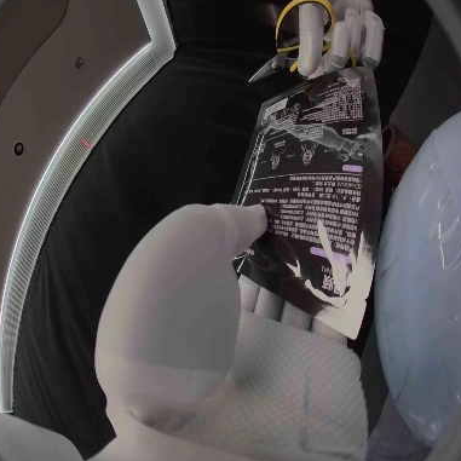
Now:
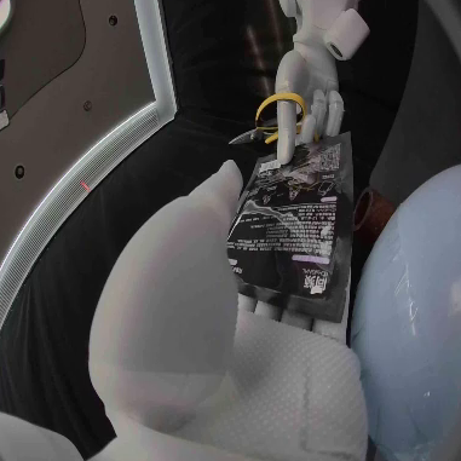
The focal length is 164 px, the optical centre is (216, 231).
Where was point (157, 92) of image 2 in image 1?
[153, 32]
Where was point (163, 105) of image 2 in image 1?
[161, 45]
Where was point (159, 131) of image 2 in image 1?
[158, 72]
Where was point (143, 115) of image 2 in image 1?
[139, 58]
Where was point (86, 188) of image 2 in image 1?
[88, 145]
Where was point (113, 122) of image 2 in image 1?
[108, 73]
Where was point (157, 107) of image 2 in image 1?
[154, 47]
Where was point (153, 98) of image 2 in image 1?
[148, 39]
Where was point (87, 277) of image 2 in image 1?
[99, 234]
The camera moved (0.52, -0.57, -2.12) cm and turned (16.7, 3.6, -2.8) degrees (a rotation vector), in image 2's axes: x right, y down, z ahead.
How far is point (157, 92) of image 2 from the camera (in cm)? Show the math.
Same point in image 1: (153, 32)
Lens distortion: too large to triangulate
Depth by eye ≈ 116.4 cm
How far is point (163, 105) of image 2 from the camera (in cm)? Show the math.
Same point in image 1: (161, 45)
Lens distortion: too large to triangulate
Depth by eye ≈ 127.5 cm
